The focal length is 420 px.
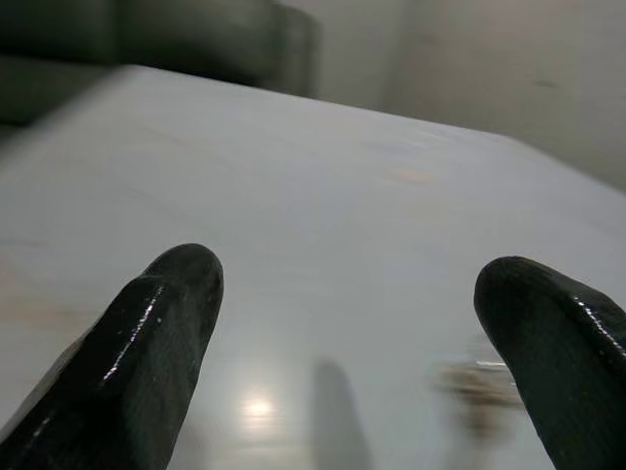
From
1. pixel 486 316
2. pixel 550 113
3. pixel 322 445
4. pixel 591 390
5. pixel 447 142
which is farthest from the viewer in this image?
pixel 550 113

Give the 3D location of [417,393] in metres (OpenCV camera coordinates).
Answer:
(0.052, 0.078, 0.206)

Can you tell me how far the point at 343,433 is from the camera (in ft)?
0.590

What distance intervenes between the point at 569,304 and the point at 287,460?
0.132 metres

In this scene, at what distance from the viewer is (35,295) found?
217mm

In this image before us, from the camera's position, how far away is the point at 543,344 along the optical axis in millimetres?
78

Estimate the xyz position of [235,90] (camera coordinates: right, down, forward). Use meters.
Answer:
(-0.146, -0.274, 0.797)

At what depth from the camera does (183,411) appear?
0.081 m

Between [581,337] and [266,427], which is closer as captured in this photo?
[581,337]

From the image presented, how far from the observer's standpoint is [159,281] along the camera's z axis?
78mm

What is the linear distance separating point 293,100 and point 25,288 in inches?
25.70

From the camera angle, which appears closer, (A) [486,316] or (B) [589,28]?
(A) [486,316]

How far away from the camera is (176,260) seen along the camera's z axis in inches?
3.57

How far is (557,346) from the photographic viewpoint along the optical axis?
7.3cm

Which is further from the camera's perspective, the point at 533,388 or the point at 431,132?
the point at 431,132

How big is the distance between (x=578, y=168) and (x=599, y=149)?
0.174 ft

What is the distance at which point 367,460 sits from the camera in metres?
0.170

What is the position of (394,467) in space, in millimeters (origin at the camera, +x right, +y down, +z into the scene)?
(33, 94, 169)

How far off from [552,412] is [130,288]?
7.9 cm

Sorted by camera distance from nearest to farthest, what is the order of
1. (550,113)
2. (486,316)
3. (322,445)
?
(486,316), (322,445), (550,113)

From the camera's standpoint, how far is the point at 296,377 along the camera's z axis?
202 millimetres

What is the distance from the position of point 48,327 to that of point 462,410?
200 millimetres

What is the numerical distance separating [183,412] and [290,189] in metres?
0.333
